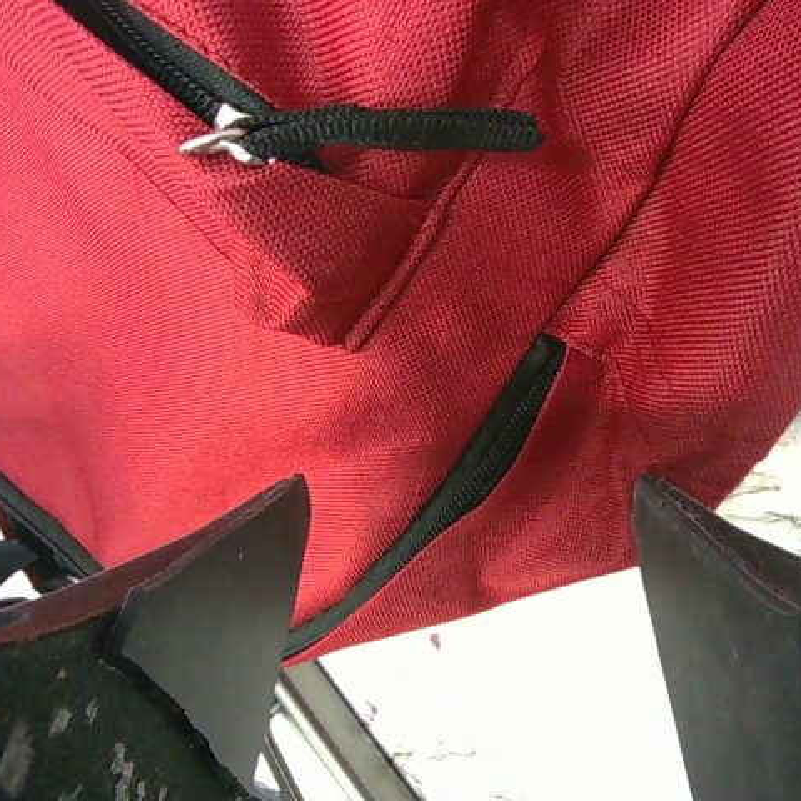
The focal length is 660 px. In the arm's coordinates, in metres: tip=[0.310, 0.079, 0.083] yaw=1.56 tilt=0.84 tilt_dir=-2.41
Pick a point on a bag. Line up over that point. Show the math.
Bag: at (468, 262)
Going straight down, the gripper lands at: (496, 476)
Gap right in the image ≈ 0.002 m
Gap up in the image ≈ 0.051 m
Image right, in the arm's axes = (cos(yaw), sin(yaw)) = (cos(1.56), sin(1.56)) = (0.011, 1.000)
Image up, in the arm's axes = (-sin(yaw), cos(yaw)) = (-1.000, 0.011)
Move = gap right * image right + gap up * image up = 0.002 * (0.011, 1.000) + 0.051 * (-1.000, 0.011) = (-0.051, 0.003) m
Target = tip + move = (0.310, 0.079) + (-0.051, 0.003) = (0.259, 0.082) m
Length of the move = sqrt((-0.051)^2 + 0.003^2) = 0.051 m
Lined up to begin with (within 0.02 m)? 0.051 >= 0.02, so no
